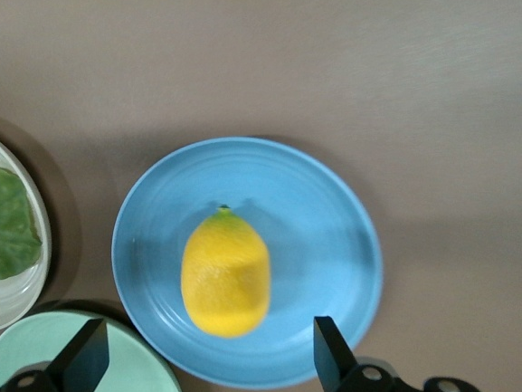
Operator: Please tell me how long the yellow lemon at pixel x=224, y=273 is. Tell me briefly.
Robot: Around 9.2 cm, longest side.
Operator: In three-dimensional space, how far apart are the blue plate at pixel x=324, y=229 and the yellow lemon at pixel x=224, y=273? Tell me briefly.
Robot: I get 8.5 cm.
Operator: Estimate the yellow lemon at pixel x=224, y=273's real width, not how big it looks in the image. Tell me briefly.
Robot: Roughly 6.1 cm.
